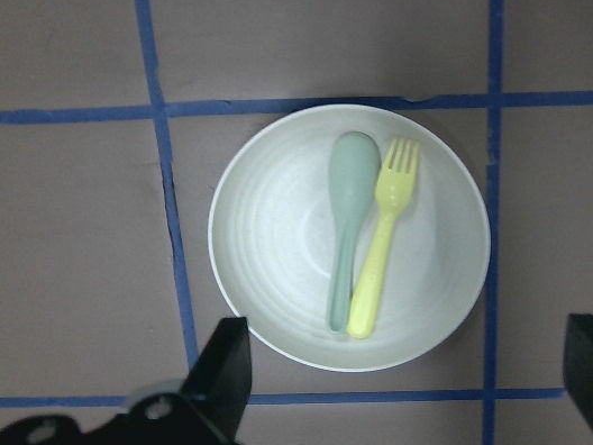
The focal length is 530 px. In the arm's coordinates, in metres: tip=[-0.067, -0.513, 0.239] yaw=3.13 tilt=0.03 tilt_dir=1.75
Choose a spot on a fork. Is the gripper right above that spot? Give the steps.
Fork: pixel (393, 190)
Where the gripper would land: (389, 183)
Offset right in the image ≈ 0.002 m
Offset up in the image ≈ -0.005 m
Image right, in the arm's axes = (cos(yaw), sin(yaw)) = (cos(3.13), sin(3.13)) = (-1.000, 0.012)
Image up, in the arm's axes = (-sin(yaw), cos(yaw)) = (-0.012, -1.000)
Move = offset right · image right + offset up · image up = 0.002 · (-1.000, 0.012) + (-0.005) · (-0.012, -1.000) = (-0.002, 0.005) m
Goal = tip + move = (-0.067, -0.513) + (-0.002, 0.005) = (-0.069, -0.508) m
Length of the move = √((-0.002)² + 0.005²) = 0.005 m
Lined up (within 0.02 m)? 0.005 < 0.02, so yes
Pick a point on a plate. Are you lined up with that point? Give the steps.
Plate: pixel (271, 227)
Where the gripper would land: (389, 183)
Offset right in the image ≈ -0.089 m
Offset up in the image ≈ -0.035 m
Image right, in the arm's axes = (cos(yaw), sin(yaw)) = (cos(3.13), sin(3.13)) = (-1.000, 0.012)
Image up, in the arm's axes = (-sin(yaw), cos(yaw)) = (-0.012, -1.000)
Move = offset right · image right + offset up · image up = -0.089 · (-1.000, 0.012) + (-0.035) · (-0.012, -1.000) = (0.089, 0.034) m
Goal = tip + move = (-0.067, -0.513) + (0.089, 0.034) = (0.022, -0.479) m
Length of the move = √(0.089² + 0.034²) = 0.095 m
Lined up (within 0.02 m)? 0.095 ≥ 0.02, so no
